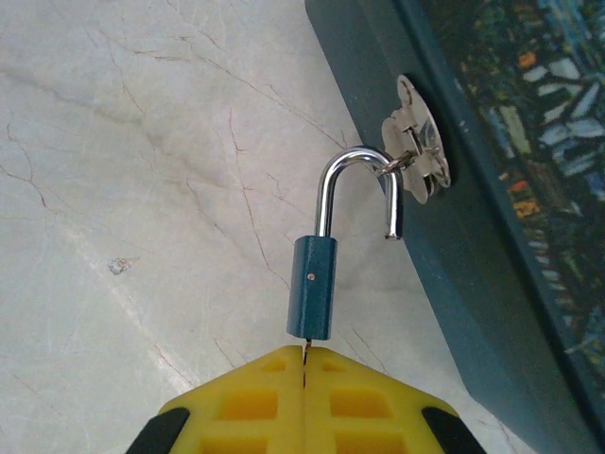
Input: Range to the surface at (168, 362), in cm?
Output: 13.2 cm
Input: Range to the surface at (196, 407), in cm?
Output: 6.5 cm
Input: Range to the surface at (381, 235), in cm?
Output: 13.2 cm
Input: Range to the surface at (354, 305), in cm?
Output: 13.0 cm
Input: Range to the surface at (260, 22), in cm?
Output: 14.1 cm
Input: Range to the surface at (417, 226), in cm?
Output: 10.3 cm
